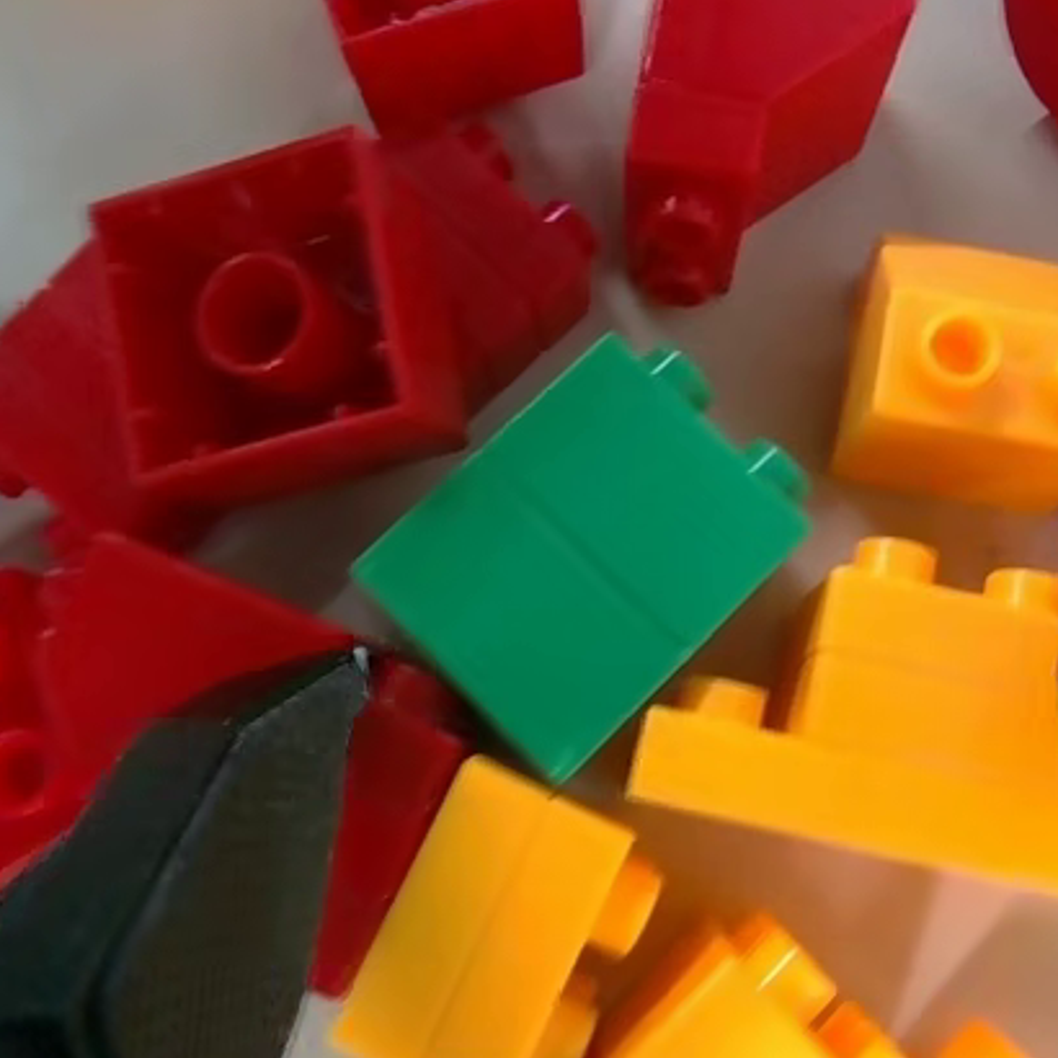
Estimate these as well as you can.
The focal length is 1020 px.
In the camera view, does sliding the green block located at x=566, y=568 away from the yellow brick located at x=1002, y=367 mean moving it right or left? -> left
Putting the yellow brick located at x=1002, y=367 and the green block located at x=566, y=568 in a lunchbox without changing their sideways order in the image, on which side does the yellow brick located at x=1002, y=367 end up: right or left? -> right
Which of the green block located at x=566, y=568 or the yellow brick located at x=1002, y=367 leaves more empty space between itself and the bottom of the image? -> the yellow brick
